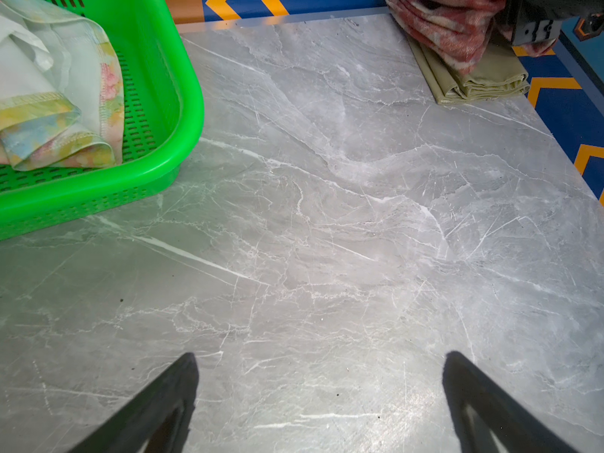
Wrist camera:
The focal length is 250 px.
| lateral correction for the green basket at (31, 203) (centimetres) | left by 16.8 |
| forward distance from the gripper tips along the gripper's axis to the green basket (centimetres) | 7.7 |
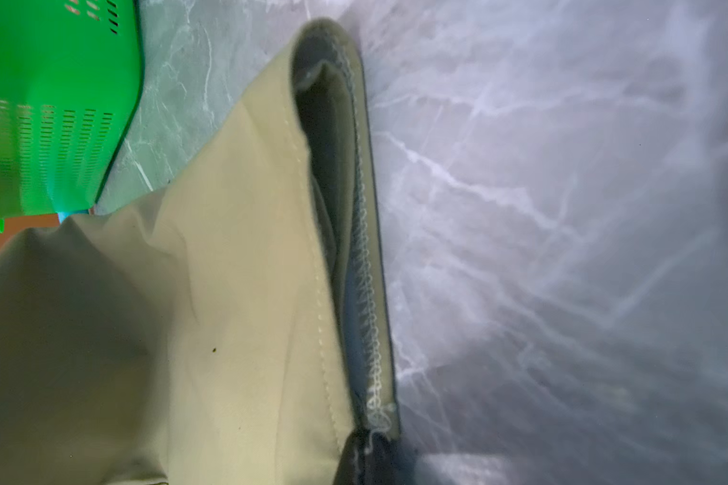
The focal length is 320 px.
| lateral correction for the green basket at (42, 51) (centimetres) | left by 20.5 |
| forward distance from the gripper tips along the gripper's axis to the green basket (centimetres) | 18.6 |
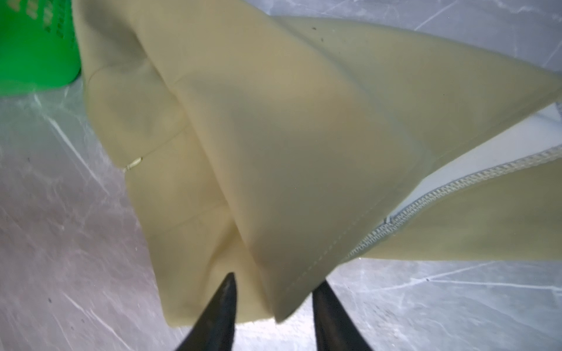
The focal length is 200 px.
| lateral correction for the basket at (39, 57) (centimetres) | left by 23.0 |
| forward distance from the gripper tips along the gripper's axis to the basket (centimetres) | 16.2 |
